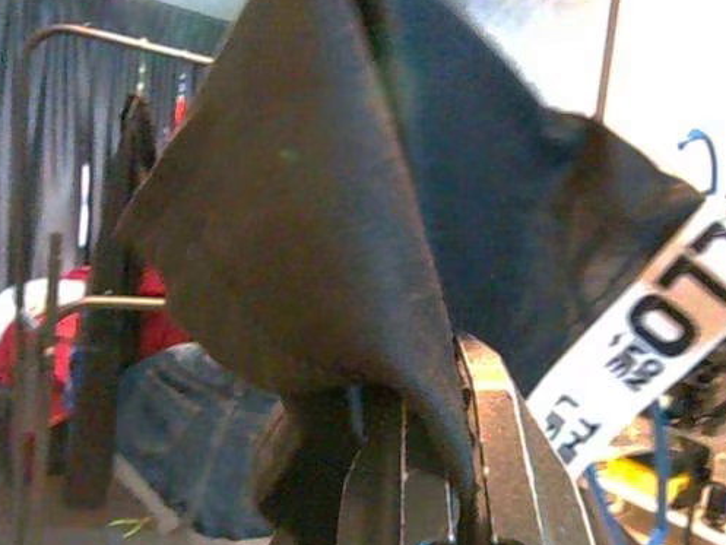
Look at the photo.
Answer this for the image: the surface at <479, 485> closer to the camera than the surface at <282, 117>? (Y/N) Y
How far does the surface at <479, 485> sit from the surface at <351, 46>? 2.6 inches
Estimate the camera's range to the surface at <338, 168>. 3.4 inches
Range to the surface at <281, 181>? 3.6 inches
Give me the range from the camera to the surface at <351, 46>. 3.6 inches
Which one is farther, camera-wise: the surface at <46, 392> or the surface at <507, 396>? the surface at <46, 392>
